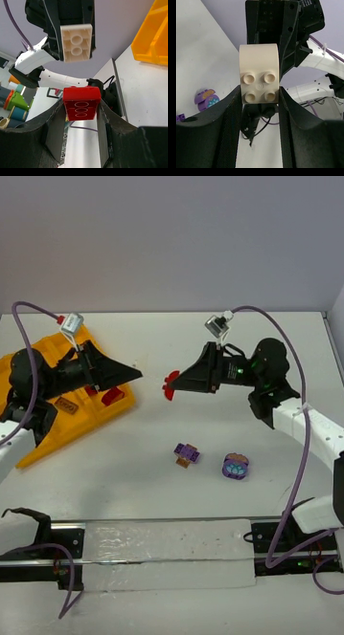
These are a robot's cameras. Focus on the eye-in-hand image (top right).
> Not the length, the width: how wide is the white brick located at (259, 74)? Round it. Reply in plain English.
The physical width of the white brick located at (259, 74) comes out to 3 cm.
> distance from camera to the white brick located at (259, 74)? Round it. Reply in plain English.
The distance between the lens and the white brick located at (259, 74) is 13 cm.
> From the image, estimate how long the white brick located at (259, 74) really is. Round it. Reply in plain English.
Tip to tip, the white brick located at (259, 74) measures about 5 cm.
